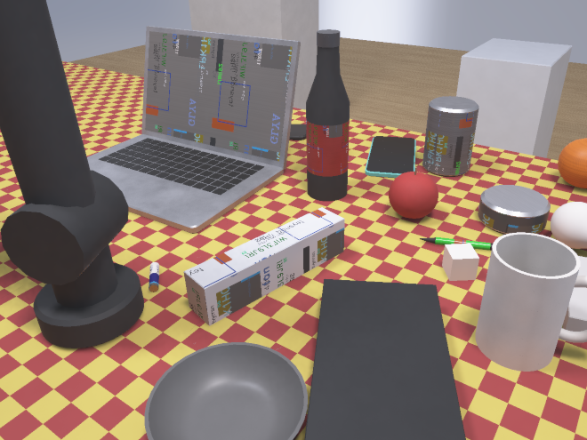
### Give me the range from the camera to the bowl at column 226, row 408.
42.1 cm

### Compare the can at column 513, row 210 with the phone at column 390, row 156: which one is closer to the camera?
the can

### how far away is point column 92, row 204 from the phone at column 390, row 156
52.5 cm

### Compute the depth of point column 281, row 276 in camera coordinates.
55.6 cm

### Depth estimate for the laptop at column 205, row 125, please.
87.2 cm

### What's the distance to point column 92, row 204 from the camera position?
45.7 cm

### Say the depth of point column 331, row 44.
63.4 cm

